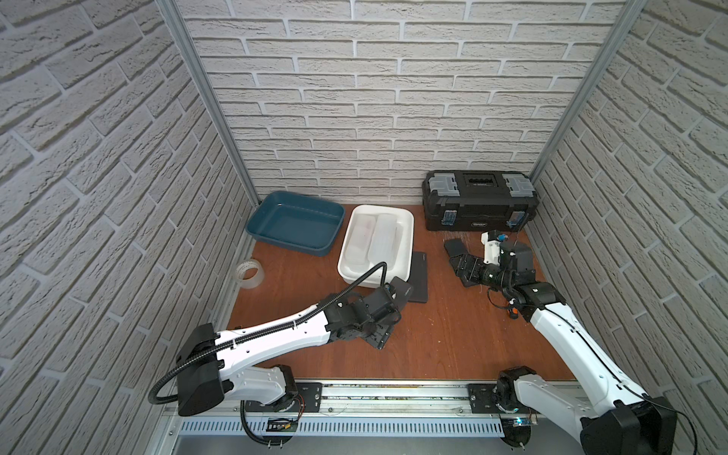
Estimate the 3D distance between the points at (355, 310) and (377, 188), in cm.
73.4
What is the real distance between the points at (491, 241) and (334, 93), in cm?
67.3
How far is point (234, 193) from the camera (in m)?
1.099
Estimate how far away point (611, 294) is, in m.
0.782
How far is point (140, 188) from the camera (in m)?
0.637
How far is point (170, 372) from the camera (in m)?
0.386
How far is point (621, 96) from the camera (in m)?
0.753
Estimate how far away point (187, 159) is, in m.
0.805
